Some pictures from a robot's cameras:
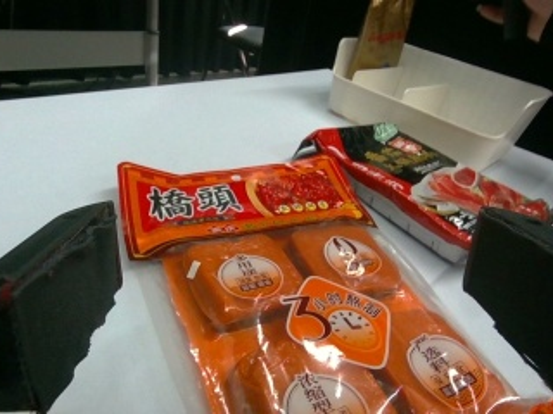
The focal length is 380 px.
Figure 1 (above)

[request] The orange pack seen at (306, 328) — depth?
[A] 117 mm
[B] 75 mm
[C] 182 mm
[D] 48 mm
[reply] C
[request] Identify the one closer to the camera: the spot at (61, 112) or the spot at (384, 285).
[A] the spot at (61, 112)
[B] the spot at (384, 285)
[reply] B
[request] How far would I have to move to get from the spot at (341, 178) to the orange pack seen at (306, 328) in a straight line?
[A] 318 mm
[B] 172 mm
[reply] B
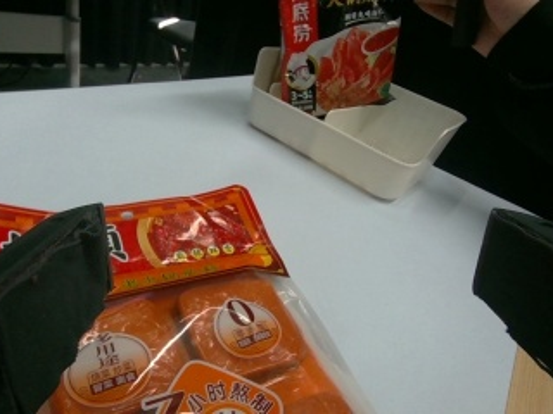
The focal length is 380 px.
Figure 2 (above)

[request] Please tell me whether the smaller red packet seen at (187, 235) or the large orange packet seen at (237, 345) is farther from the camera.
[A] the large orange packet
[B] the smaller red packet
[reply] B
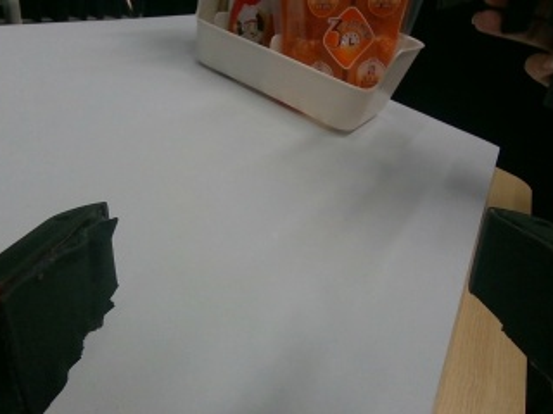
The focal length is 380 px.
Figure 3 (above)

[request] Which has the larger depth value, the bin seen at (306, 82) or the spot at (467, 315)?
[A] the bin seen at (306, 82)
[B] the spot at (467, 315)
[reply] A
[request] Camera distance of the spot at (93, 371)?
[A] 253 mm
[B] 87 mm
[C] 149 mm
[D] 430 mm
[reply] C
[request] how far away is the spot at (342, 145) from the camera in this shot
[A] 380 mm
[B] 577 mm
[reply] A
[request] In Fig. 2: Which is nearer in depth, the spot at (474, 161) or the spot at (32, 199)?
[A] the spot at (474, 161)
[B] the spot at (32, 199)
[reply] B
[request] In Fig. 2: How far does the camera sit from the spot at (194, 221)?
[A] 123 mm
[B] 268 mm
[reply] B
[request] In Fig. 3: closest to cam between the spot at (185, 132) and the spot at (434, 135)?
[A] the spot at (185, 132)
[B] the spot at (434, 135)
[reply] A
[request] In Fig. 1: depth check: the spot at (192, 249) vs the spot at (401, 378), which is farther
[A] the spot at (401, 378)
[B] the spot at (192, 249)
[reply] B
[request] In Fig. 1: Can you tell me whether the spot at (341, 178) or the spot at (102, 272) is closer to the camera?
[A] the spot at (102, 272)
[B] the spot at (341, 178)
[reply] A
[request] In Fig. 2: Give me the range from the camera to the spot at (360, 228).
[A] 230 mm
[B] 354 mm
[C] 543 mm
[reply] B
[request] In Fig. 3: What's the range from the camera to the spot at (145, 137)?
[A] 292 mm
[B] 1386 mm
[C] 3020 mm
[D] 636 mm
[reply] A
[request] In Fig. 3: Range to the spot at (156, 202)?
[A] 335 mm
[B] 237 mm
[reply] B
